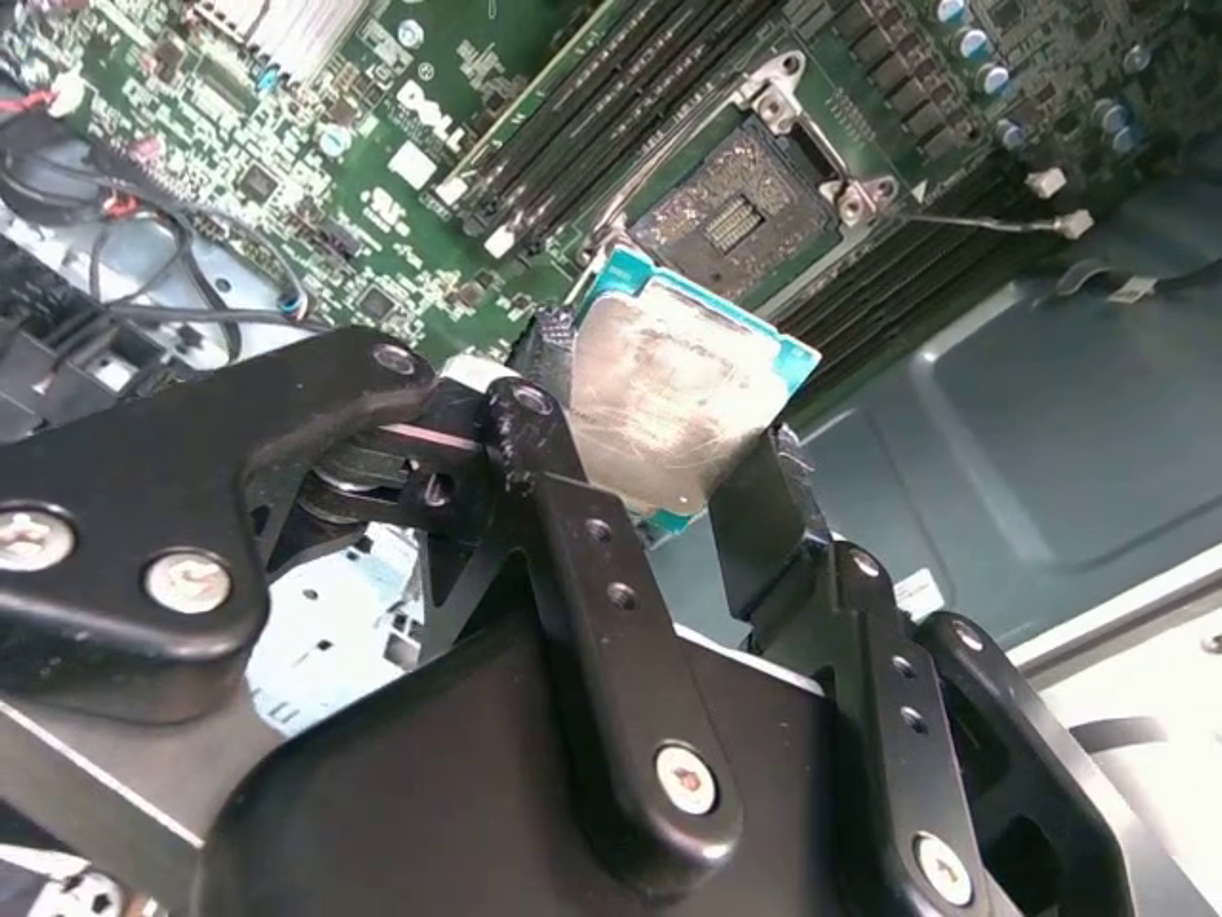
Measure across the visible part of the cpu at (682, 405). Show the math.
Actual span ~ 4.0 cm
Edges: (573, 344), (748, 442)
Span in the image = sqrt((748 - 573)**2 + (442 - 344)**2) = 201 px
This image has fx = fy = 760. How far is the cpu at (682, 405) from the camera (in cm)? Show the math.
Distance from the camera = focal length * actual span / span in the image = 760 * 4.0 / 201 = 15.1 cm
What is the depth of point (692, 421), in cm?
14.6
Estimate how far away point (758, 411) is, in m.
0.15
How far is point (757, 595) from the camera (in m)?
0.13
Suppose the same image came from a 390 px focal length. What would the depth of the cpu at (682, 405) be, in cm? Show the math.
Distance from the camera = focal length * actual span / span in the image = 390 * 4.0 / 201 = 7.8 cm
